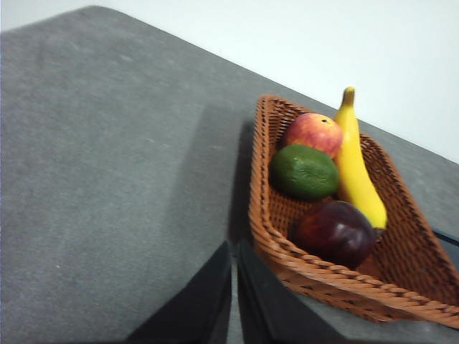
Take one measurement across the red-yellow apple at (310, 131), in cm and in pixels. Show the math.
Physical span ≈ 6.4 cm
Opposite edges: (289, 126), (341, 140)
Span in pixels = √((341 − 289)² + (140 − 126)²) = 54 px
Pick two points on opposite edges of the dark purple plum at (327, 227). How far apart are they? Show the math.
Physical span ≈ 6.0 cm
Opposite edges: (304, 216), (371, 248)
Span in pixels = √((371 − 304)² + (248 − 216)²) = 74 px
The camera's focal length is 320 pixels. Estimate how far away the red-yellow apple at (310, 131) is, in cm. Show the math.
Depth = focal length × physical span ÷ span in pixels = 320 × 6.4 ÷ 54 = 37.9 cm
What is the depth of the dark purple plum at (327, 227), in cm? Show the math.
Depth = focal length × physical span ÷ span in pixels = 320 × 6.0 ÷ 74 = 25.9 cm
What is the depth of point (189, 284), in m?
0.090
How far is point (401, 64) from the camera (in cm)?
68.2
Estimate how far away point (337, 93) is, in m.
0.725
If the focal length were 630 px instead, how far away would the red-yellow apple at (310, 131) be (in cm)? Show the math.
Depth = focal length × physical span ÷ span in pixels = 630 × 6.4 ÷ 54 = 74.7 cm
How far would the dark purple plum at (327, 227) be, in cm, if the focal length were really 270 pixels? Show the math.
Depth = focal length × physical span ÷ span in pixels = 270 × 6.0 ÷ 74 = 21.9 cm
